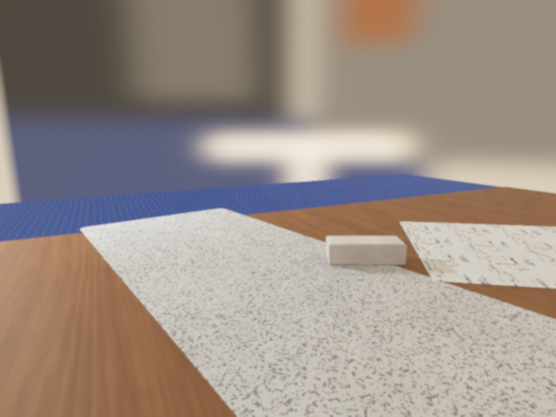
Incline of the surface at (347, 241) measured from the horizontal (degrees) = 2
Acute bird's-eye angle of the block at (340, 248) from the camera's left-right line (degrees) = 2
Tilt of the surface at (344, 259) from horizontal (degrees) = 89
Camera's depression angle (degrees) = 12
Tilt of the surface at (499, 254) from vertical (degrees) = 90
